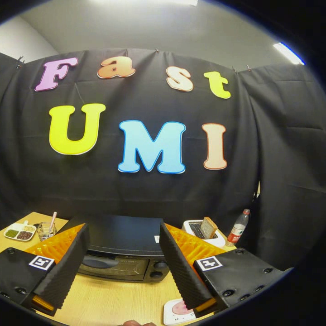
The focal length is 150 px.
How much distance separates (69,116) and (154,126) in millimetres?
440

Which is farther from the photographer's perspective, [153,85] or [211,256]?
[153,85]

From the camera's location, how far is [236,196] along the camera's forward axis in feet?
2.714

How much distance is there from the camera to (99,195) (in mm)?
655

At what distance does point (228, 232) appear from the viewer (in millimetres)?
833

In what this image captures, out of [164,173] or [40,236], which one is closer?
[40,236]

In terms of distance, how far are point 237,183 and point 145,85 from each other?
33.15 inches

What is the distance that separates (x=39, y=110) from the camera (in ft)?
1.768

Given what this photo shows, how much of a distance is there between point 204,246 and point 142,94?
2.535 ft

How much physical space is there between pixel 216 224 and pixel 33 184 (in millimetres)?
1135

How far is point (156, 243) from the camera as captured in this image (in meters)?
0.337

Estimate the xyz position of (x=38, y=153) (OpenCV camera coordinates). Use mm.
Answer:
(-640, -62, 557)

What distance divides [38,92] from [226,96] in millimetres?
1177

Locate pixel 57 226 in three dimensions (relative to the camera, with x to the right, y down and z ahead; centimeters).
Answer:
(-52.0, 38.6, 53.3)

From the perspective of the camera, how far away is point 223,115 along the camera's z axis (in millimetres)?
797

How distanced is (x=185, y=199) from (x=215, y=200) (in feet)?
0.673

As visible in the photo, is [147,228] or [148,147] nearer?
[147,228]

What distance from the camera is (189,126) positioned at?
747 millimetres

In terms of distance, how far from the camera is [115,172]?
66.9 centimetres

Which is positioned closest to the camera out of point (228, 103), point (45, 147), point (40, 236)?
point (40, 236)

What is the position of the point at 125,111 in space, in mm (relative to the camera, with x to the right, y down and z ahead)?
(-174, -297, 665)

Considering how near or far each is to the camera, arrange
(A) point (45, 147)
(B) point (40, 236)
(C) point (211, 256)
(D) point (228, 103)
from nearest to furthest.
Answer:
(C) point (211, 256)
(B) point (40, 236)
(A) point (45, 147)
(D) point (228, 103)

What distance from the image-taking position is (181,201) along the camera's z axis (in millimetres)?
757
